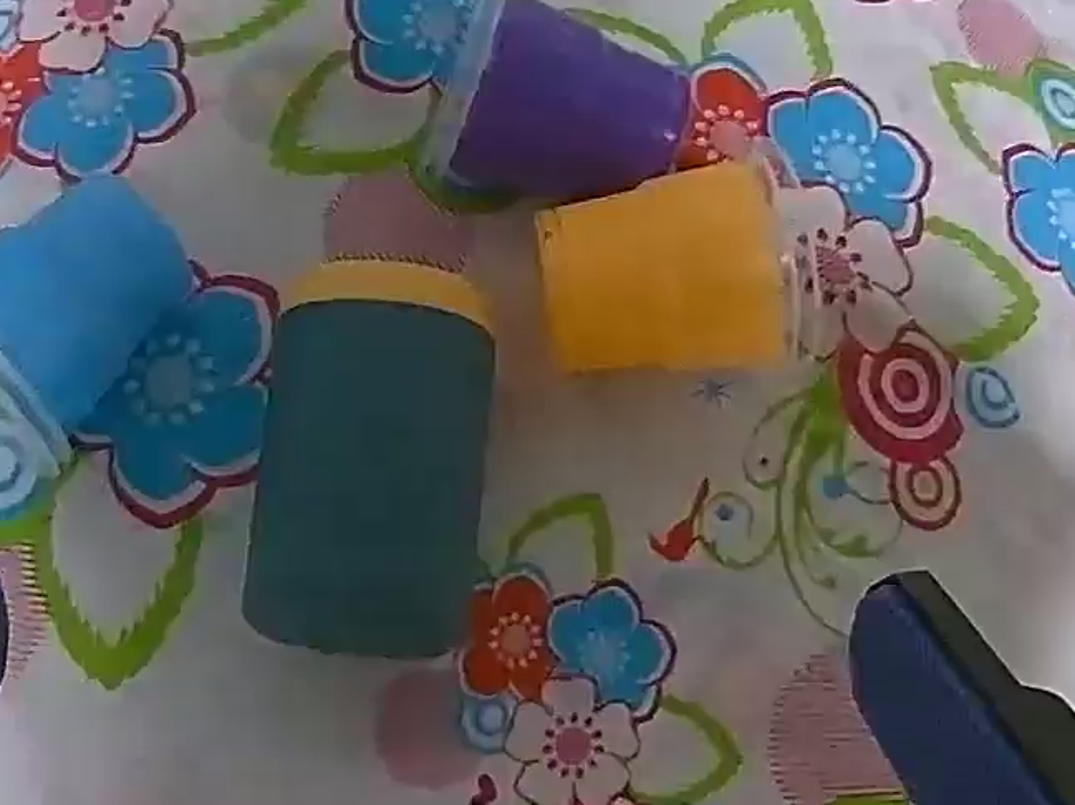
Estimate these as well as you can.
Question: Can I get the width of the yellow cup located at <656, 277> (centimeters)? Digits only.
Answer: 7.6

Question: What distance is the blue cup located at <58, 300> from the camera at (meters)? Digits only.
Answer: 0.295

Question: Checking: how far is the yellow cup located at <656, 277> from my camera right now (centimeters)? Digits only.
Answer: 30.6

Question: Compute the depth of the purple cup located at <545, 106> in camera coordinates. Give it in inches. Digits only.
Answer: 13.1

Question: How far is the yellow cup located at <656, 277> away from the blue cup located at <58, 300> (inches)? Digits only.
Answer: 7.2

